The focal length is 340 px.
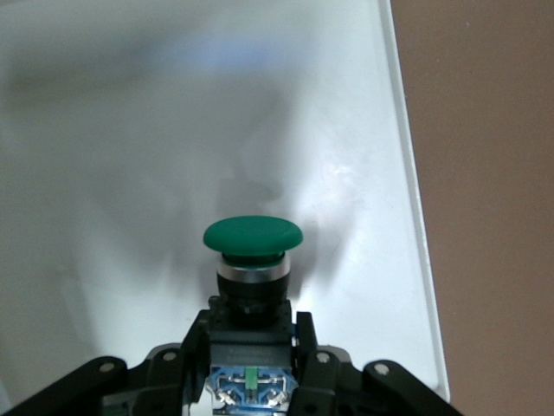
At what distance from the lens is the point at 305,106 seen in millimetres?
200

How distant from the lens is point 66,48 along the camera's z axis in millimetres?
191

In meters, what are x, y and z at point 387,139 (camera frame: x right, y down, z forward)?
(0.066, -0.043, 0.205)

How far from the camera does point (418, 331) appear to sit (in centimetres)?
22.5

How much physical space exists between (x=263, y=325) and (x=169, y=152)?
0.401 ft

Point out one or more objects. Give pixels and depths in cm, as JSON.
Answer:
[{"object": "tray floor", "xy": [130, 156], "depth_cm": 20.1}]

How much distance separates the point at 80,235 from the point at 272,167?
12.6 cm

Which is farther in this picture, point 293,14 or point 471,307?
point 471,307

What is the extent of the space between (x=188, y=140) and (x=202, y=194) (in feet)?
0.109

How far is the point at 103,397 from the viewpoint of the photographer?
10.0 centimetres

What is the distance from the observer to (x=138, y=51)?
193 millimetres

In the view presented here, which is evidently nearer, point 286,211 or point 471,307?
point 286,211

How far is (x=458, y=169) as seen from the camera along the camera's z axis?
0.712 feet

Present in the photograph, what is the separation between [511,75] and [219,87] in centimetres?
18.4

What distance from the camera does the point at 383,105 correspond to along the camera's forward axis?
0.663 ft

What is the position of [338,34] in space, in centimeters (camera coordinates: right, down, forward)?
(3.5, -10.2, 19.5)

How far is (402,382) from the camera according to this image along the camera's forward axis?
4.01 inches
